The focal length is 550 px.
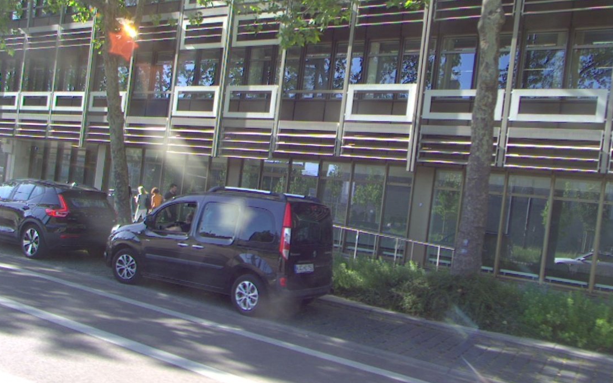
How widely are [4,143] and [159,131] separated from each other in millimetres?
16538

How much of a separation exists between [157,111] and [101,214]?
12206 millimetres

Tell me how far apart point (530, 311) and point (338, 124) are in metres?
10.6

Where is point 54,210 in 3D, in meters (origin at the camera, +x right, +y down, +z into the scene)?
(-5.17, 0.39, 11.12)

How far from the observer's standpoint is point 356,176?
66.1 feet

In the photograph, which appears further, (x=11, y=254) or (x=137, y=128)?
(x=137, y=128)

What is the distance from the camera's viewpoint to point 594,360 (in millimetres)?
7675

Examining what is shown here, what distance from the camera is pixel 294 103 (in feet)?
65.1

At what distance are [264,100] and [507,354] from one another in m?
14.7

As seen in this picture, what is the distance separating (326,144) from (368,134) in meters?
1.58

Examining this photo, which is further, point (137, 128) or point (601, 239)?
point (137, 128)

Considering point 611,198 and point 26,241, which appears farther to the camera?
point 611,198

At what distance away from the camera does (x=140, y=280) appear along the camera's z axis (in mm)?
9520

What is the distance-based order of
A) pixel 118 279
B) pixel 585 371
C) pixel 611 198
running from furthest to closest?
pixel 611 198 → pixel 118 279 → pixel 585 371

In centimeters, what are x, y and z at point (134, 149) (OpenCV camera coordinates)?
(-770, -178, 2456)

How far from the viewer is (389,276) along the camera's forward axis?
10604 mm

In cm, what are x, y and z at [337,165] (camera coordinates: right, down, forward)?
(109, -90, 1971)

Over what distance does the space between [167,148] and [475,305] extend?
53.9ft

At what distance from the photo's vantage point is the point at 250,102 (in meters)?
20.9

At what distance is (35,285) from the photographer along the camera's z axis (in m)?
8.56

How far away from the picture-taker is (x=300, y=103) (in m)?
19.7

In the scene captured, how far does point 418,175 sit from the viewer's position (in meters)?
17.5

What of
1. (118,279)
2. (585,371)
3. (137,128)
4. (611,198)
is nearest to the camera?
(585,371)
